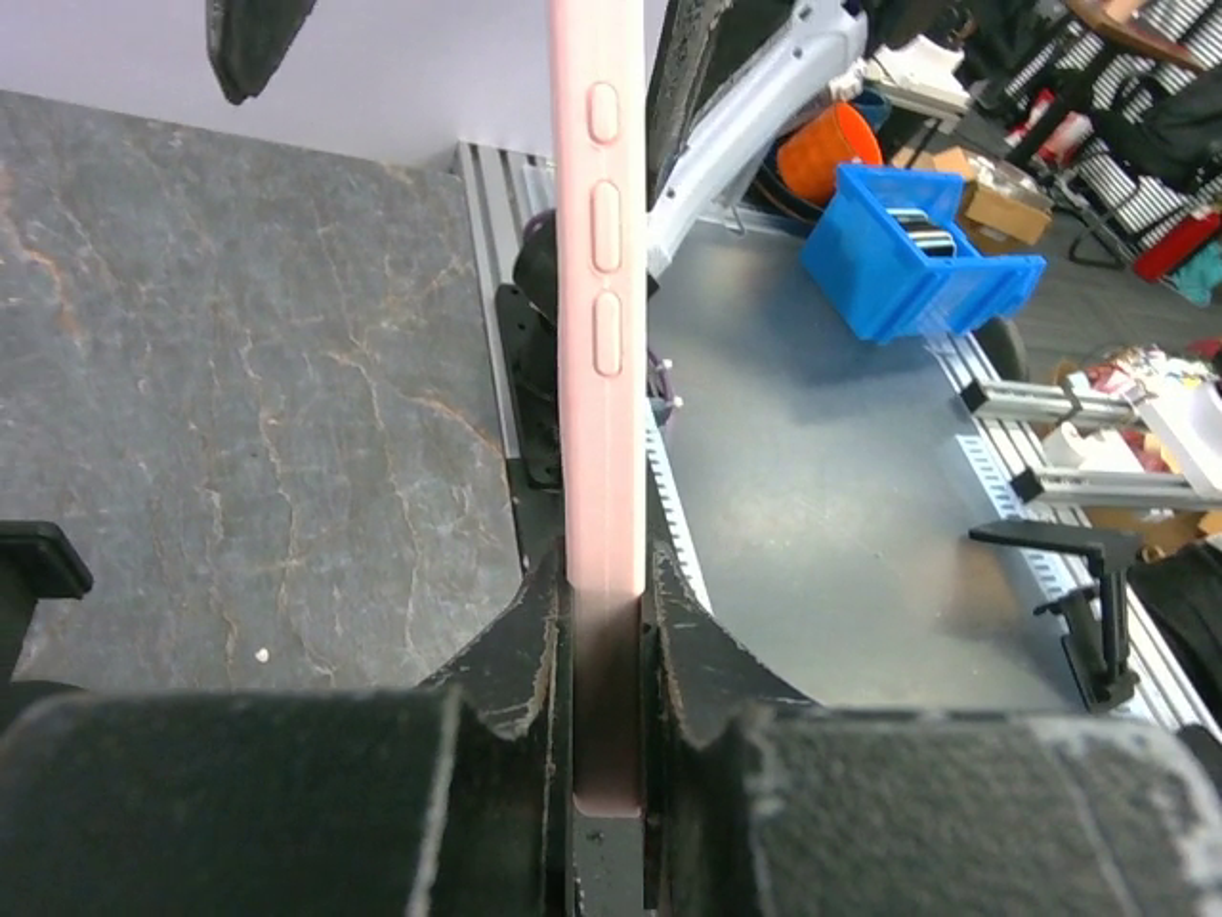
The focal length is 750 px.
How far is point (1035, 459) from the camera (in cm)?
77.7
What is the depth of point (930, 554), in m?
0.631
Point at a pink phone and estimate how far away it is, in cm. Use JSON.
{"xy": [596, 37], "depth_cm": 8.8}
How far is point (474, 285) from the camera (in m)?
0.626
